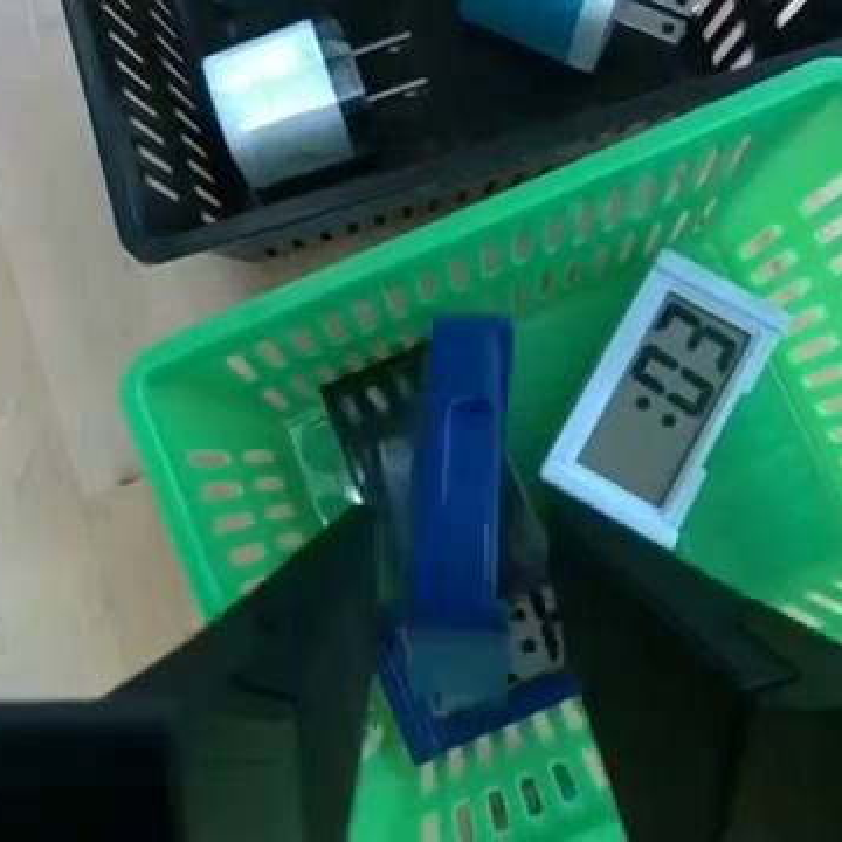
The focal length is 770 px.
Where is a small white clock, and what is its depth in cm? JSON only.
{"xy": [686, 354], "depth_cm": 17.7}
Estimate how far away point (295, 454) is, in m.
0.192
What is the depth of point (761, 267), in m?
0.182
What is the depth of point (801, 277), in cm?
17.1
